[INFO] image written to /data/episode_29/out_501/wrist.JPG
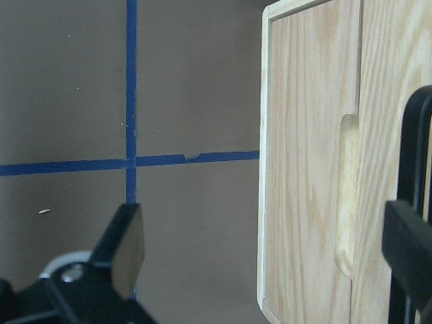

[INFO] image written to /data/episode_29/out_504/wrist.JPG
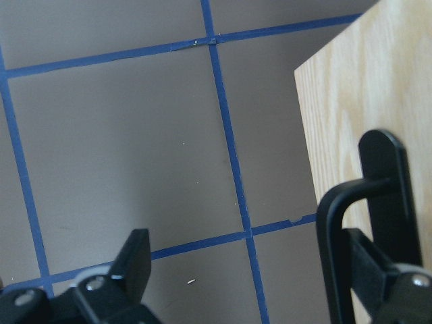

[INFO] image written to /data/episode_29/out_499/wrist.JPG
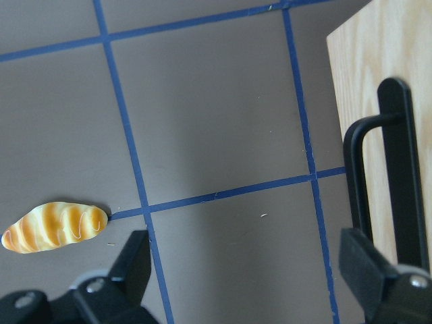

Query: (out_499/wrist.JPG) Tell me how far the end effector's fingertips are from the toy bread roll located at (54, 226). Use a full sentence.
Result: The gap from the gripper tips to the toy bread roll located at (54, 226) is around 13 inches.
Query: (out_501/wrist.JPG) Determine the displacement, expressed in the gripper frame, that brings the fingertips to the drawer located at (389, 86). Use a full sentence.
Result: The fingertips will meet the drawer located at (389, 86) after a gripper-frame move of 3 inches right, 2 inches up and 4 inches forward.
